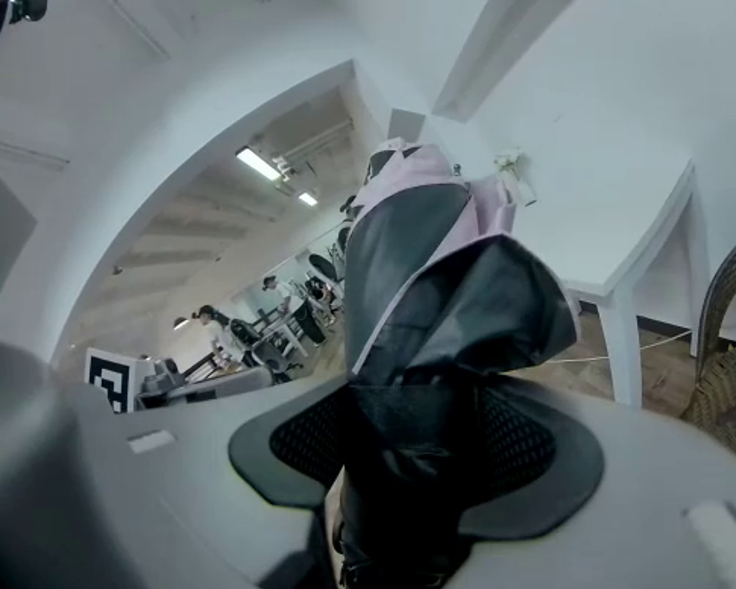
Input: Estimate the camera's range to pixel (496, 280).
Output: Approx. 0.077 m.
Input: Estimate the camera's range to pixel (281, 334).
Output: Approx. 4.182 m.
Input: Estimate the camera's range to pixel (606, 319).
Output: Approx. 0.316 m.
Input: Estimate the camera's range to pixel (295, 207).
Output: Approx. 4.771 m.
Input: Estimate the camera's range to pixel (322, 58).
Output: Approx. 1.032 m.
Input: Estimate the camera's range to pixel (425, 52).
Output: Approx. 0.687 m.
